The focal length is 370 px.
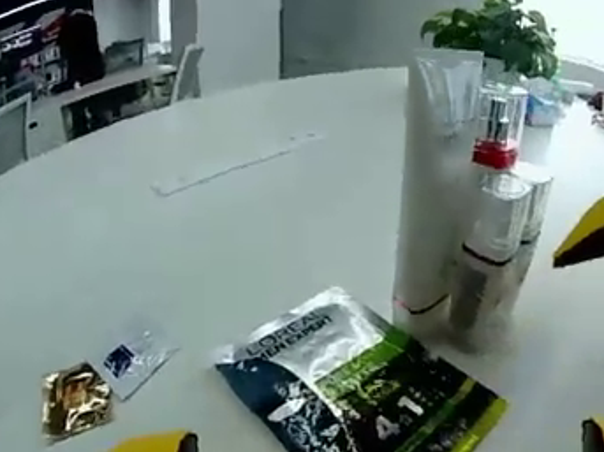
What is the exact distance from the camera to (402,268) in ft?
0.71

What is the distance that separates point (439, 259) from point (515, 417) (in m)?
0.11

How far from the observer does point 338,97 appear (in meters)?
0.90

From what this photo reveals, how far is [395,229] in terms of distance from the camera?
36.5 cm

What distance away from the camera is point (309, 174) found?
0.49m

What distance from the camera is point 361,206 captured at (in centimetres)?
41.0

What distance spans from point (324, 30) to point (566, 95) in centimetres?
265.0

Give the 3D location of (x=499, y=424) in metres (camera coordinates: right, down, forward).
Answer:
(0.112, 0.119, 0.175)

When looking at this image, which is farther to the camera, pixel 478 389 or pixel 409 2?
pixel 409 2

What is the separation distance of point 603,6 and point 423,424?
8.295ft

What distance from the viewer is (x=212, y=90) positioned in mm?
2807

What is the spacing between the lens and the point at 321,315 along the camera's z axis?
0.884ft

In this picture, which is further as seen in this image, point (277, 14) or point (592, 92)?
point (277, 14)

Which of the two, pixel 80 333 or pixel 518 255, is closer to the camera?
pixel 518 255

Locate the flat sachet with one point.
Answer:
[356, 408]

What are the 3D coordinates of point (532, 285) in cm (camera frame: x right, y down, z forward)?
(19.7, 5.0, 27.4)

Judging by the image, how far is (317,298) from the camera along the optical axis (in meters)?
0.29

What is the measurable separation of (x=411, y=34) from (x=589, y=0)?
1372 millimetres
